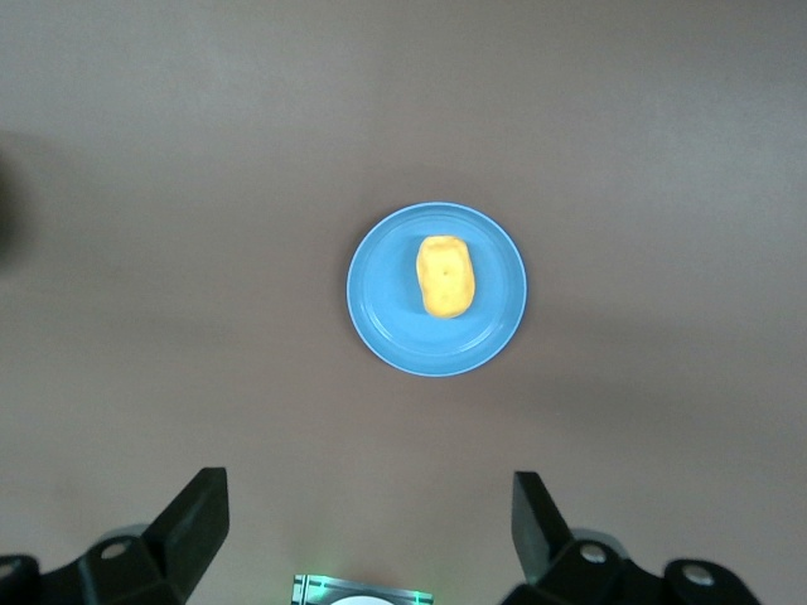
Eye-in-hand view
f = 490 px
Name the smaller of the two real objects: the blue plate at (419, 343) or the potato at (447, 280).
the potato
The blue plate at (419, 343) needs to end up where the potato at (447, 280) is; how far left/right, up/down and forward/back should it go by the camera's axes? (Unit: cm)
right: 2.7cm; up: 7.0cm; back: 6.8cm
